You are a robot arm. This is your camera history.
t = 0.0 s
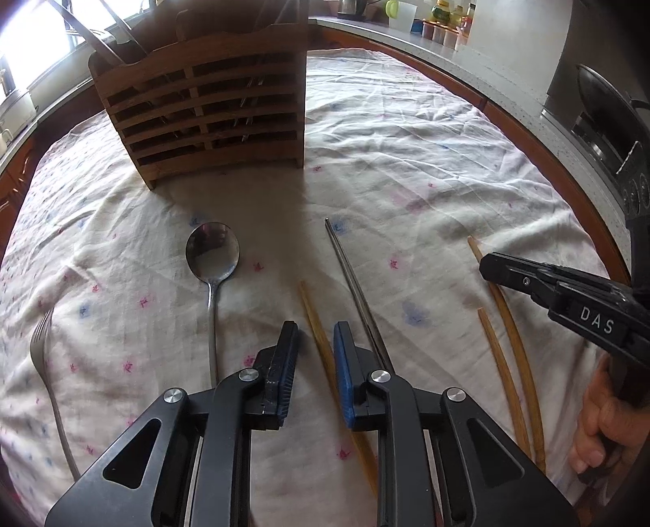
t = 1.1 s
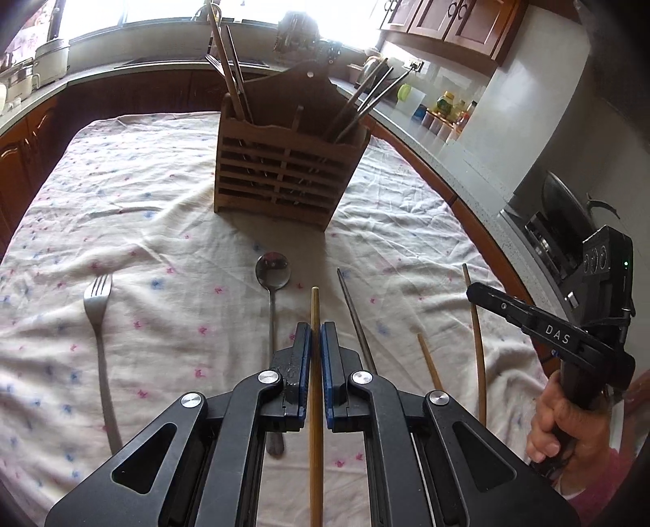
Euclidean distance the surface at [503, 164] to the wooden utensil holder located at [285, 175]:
85.1 cm
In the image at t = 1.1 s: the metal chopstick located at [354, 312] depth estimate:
24.7 cm
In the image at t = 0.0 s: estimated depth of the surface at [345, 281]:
14.4 cm
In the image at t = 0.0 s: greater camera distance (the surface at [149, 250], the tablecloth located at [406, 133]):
The tablecloth located at [406, 133]
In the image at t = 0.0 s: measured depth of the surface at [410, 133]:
23.0 cm
